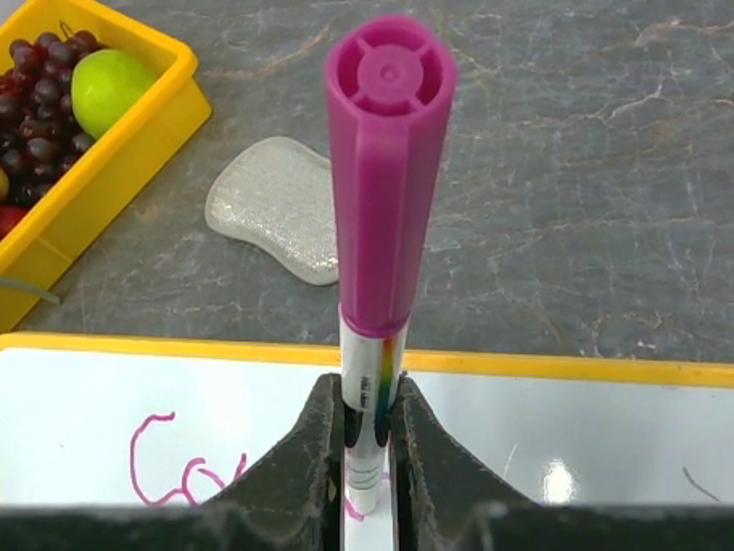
<question>Report the depth value at pixel (535, 440).</question>
<answer>Roughly 17.5 cm</answer>
<question>Tell me if pixel (110, 160) is nearer to the camera than 70 cm. (Y/N)</question>
<answer>Y</answer>
<question>Determine whether pixel (239, 50) is positioned at a distance of less than 100 cm from the camera. (Y/N)</question>
<answer>Y</answer>
